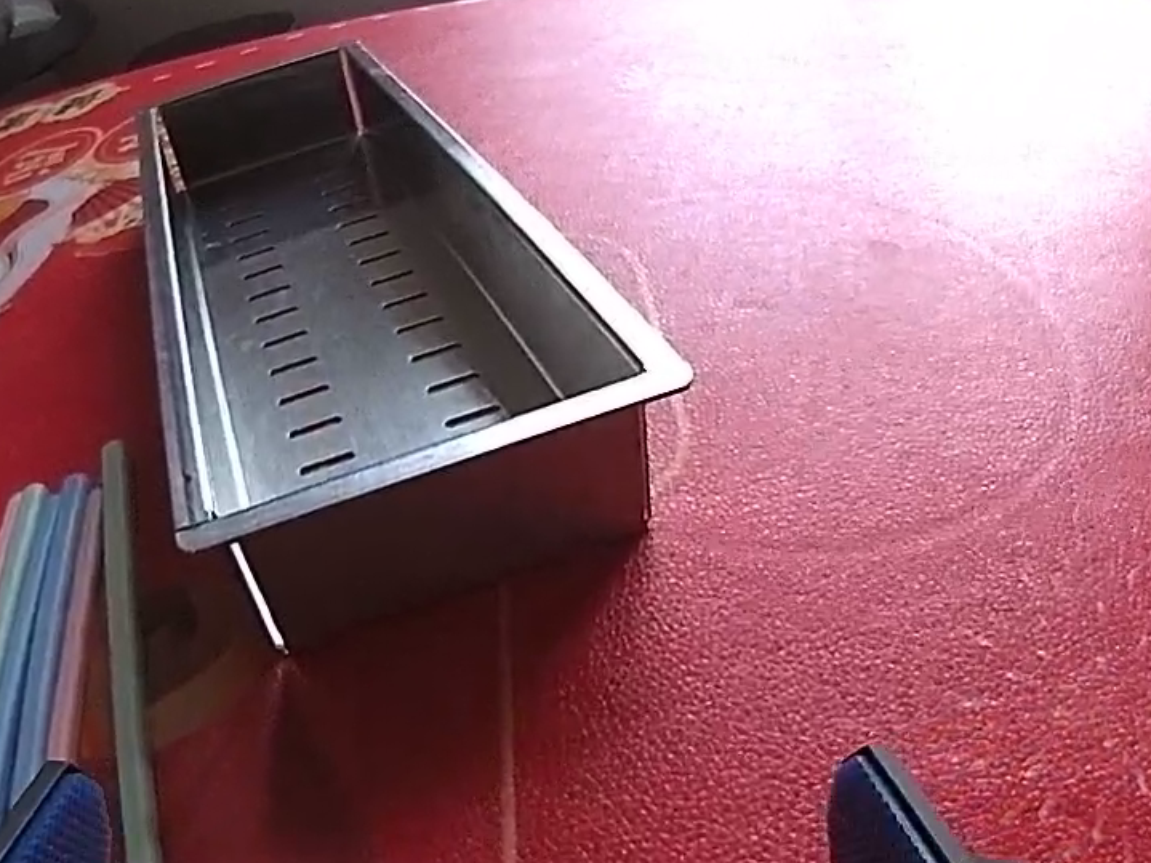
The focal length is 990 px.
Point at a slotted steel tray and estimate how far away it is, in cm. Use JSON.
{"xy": [409, 394], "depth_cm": 25.7}
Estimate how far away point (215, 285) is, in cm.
32.3
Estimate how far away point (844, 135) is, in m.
0.335
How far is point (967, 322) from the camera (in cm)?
24.2
